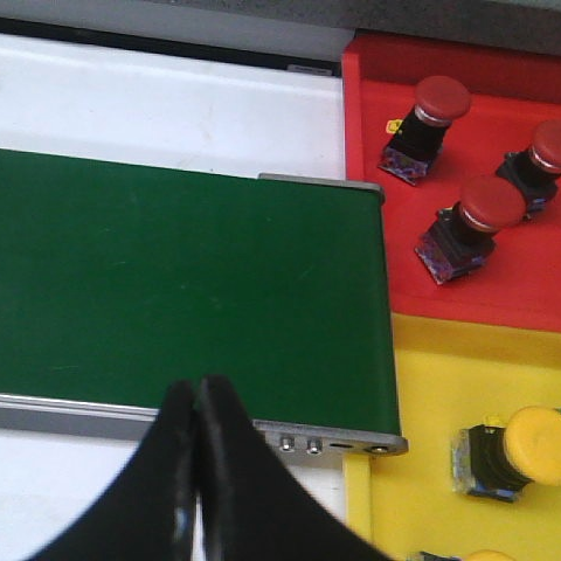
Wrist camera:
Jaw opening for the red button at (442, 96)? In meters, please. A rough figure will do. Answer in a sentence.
The red button at (442, 96) measures 0.04 metres across.
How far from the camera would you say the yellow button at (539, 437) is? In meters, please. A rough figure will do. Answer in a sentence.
The camera is separated from the yellow button at (539, 437) by 0.28 metres.
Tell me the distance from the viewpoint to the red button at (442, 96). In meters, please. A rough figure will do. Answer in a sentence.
From where the picture was taken, the red button at (442, 96) is about 0.38 metres away.
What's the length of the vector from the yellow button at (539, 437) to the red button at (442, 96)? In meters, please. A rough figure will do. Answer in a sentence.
The red button at (442, 96) lies at a distance from the yellow button at (539, 437) of about 0.22 metres.
